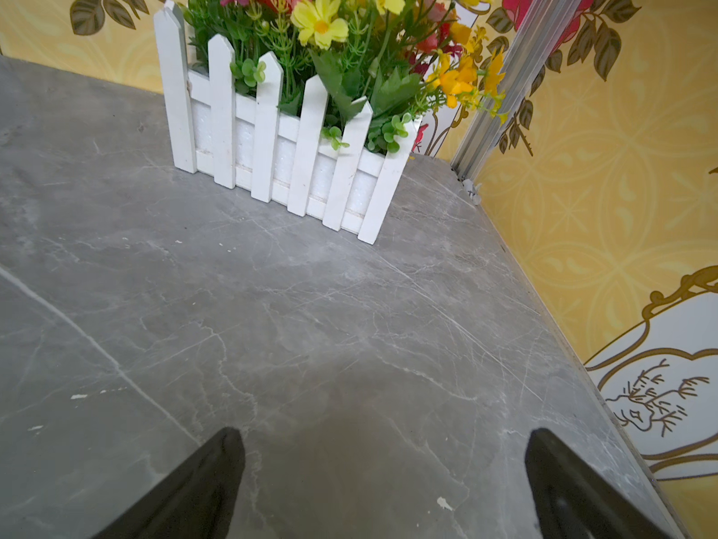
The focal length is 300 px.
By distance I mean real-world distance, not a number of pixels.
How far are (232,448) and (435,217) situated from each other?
35.0 centimetres

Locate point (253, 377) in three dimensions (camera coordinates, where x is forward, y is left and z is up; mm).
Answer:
(201, 67, -65)

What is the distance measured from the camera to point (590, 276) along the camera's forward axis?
345 mm

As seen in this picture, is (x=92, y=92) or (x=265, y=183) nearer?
(x=265, y=183)

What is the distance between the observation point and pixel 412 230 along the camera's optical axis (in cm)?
36.1

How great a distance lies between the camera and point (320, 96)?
0.775 feet

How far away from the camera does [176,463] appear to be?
0.163m

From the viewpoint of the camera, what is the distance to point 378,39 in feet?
0.676

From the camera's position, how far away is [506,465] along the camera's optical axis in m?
0.210

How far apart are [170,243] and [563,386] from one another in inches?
14.35

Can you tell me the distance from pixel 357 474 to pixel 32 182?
12.16 inches

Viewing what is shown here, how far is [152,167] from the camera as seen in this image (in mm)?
297

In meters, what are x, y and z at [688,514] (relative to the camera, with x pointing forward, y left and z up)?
(0.253, -0.303, -0.210)

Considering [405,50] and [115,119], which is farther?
[115,119]

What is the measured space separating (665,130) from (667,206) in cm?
7.4

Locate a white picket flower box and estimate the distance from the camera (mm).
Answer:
(285, 159), 284 mm

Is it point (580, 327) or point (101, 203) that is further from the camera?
point (580, 327)

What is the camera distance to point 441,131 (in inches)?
20.01
